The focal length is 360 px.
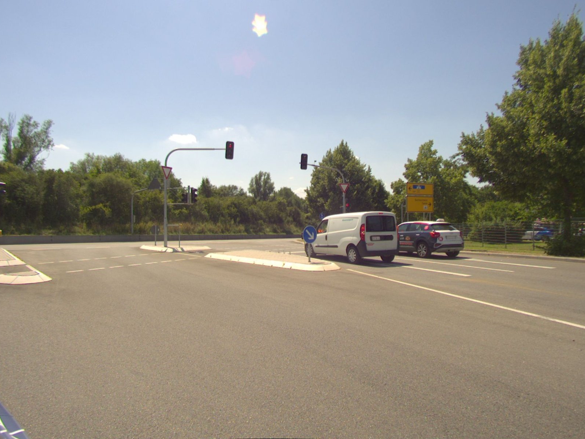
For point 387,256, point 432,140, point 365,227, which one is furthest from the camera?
point 432,140

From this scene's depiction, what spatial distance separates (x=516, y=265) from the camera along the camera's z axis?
11726mm

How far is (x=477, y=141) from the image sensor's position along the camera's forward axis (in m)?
18.2

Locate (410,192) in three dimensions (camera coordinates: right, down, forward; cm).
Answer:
(720, -162, 2260)

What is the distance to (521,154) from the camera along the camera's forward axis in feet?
50.9

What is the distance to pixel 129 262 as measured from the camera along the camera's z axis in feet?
43.7

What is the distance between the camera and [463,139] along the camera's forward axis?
734 inches

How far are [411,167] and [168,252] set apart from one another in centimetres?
1831

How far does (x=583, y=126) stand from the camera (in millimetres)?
16777

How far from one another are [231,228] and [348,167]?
1050 inches

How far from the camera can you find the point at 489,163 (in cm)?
1755

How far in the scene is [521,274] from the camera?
9.95 metres

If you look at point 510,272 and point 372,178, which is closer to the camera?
point 510,272

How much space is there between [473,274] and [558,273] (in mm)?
2048

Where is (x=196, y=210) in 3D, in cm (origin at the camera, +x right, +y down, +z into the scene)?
(-1512, -144, 5668)

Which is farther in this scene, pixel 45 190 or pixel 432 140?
pixel 45 190

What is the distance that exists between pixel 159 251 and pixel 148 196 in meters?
34.9

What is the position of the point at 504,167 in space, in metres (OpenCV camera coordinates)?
(9.75, -2.32, 17.23)

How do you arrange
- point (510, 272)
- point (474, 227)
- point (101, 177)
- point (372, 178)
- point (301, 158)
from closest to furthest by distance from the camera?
point (510, 272)
point (301, 158)
point (474, 227)
point (372, 178)
point (101, 177)

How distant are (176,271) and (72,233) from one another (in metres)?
33.2

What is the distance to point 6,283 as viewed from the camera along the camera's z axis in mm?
8438

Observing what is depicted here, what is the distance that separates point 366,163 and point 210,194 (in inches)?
1255

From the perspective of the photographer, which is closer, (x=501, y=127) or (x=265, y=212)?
(x=501, y=127)
